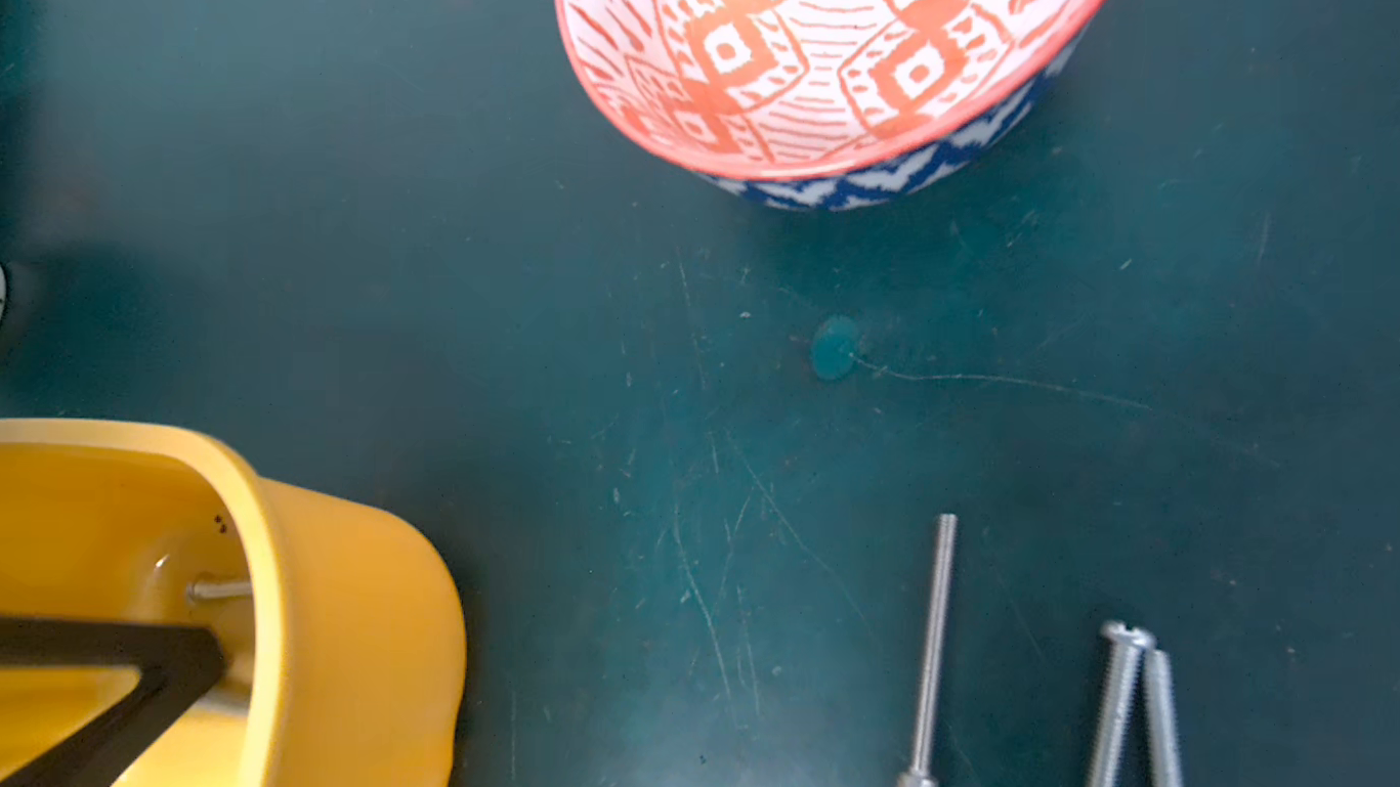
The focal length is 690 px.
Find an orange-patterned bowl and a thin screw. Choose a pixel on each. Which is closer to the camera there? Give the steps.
Orange-patterned bowl: pixel (824, 13), depth ≈ 17.9 cm
Thin screw: pixel (1132, 640), depth ≈ 13.5 cm
Compare the depths: 13.5 < 17.9
Closer to the camera: thin screw
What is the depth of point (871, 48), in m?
0.17
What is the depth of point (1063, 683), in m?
0.14
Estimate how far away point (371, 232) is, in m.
0.23
